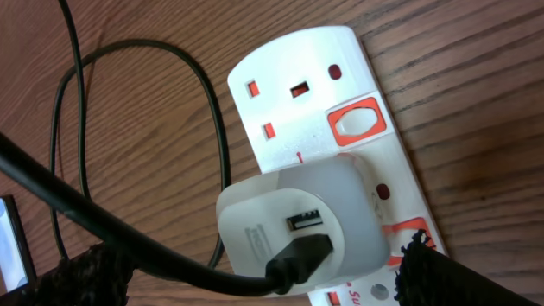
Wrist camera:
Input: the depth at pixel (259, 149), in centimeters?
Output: Roughly 14.1 centimeters from the viewpoint.
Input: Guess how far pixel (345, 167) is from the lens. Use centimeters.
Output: 9.8 centimeters.
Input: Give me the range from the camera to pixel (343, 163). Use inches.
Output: That's 3.9 inches.
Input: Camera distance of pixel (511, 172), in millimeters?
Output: I'd estimate 117 millimeters.
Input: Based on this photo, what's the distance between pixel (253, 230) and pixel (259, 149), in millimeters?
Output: That's roughly 46 millimeters.
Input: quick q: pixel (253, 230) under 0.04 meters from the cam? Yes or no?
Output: No.
